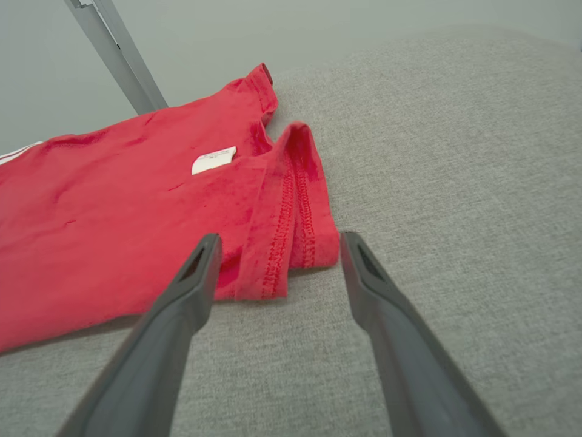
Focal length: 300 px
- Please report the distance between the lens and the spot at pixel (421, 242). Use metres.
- 0.149 metres.
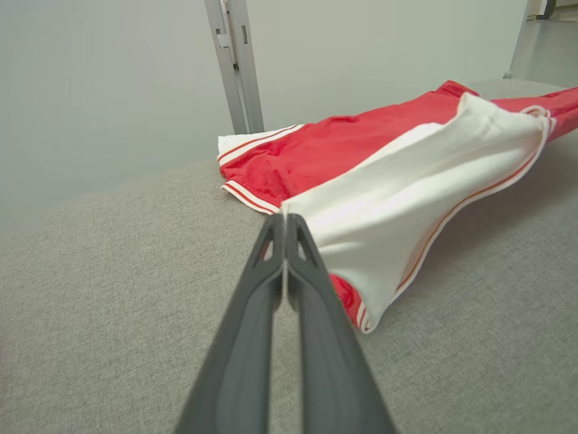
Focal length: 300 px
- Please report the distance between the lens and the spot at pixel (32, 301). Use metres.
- 0.239 metres.
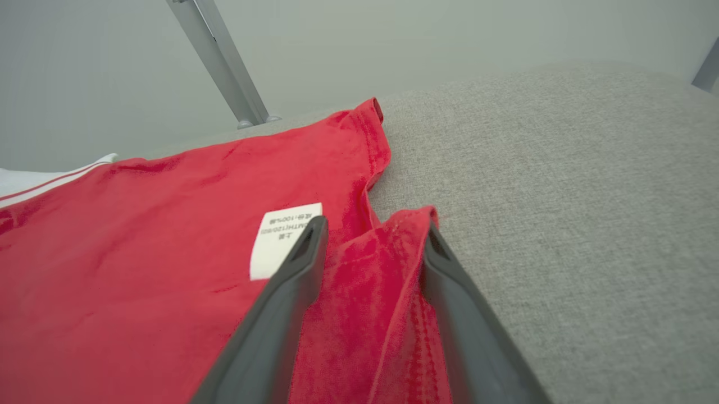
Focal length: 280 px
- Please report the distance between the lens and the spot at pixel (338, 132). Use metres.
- 0.214 metres.
